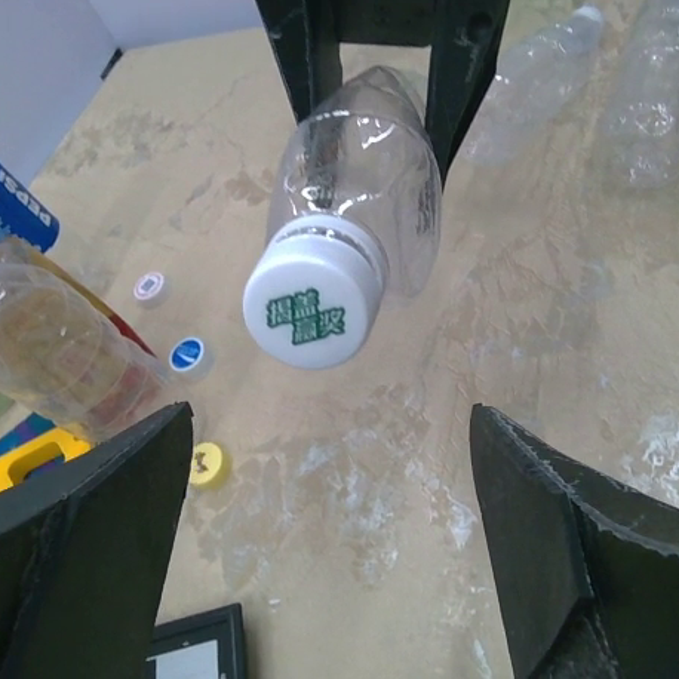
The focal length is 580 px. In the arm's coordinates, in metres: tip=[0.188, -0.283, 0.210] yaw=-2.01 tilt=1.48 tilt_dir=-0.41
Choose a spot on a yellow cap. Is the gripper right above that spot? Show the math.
Yellow cap: at (211, 464)
Spot straight below the gripper: (328, 423)
Offset right in the picture ≈ -0.153 m
Offset up in the picture ≈ 0.082 m, after correcting for the viewing angle (in raw pixels, the point is below the landing spot)
Picture right, in the arm's axes = (cos(yaw), sin(yaw)) = (cos(-2.01), sin(-2.01)) = (-0.425, -0.905)
Picture up, in the arm's axes = (-sin(yaw), cos(yaw)) = (0.905, -0.425)
Move = offset right · picture right + offset up · picture up = -0.153 · (-0.425, -0.905) + 0.082 · (0.905, -0.425) = (0.139, 0.104) m
Goal = tip + move = (0.188, -0.283) + (0.139, 0.104) = (0.327, -0.179) m
Length of the move = √(0.139² + 0.104²) = 0.174 m
Lined up (within 0.02 m)? 0.174 ≥ 0.02, so no
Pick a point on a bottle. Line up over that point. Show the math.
Bottle: at (353, 234)
Spot straight below the gripper: (328, 423)
Offset right in the picture ≈ 0.018 m
Offset up in the picture ≈ 0.028 m
Picture right, in the arm's axes = (cos(yaw), sin(yaw)) = (cos(-2.01), sin(-2.01)) = (-0.425, -0.905)
Picture up, in the arm's axes = (-sin(yaw), cos(yaw)) = (0.905, -0.425)
Move = offset right · picture right + offset up · picture up = 0.018 · (-0.425, -0.905) + 0.028 · (0.905, -0.425) = (0.018, -0.028) m
Goal = tip + move = (0.188, -0.283) + (0.018, -0.028) = (0.206, -0.311) m
Length of the move = √(0.018² + (-0.028)²) = 0.033 m
Lined up before the move (within 0.02 m)? 0.033 ≥ 0.02, so no
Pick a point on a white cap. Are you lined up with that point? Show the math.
White cap: at (313, 292)
Spot straight below the gripper: (328, 423)
Offset right in the picture ≈ 0.011 m, after correcting for the viewing angle (in raw pixels, the point is left of the landing spot)
Offset up in the picture ≈ 0.010 m
Picture right, in the arm's axes = (cos(yaw), sin(yaw)) = (cos(-2.01), sin(-2.01)) = (-0.425, -0.905)
Picture up, in the arm's axes = (-sin(yaw), cos(yaw)) = (0.905, -0.425)
Move = offset right · picture right + offset up · picture up = 0.011 · (-0.425, -0.905) + 0.010 · (0.905, -0.425) = (0.004, -0.014) m
Goal = tip + move = (0.188, -0.283) + (0.004, -0.014) = (0.192, -0.297) m
Length of the move = √(0.004² + (-0.014)²) = 0.015 m
Lined up (within 0.02 m)? 0.015 < 0.02, so yes
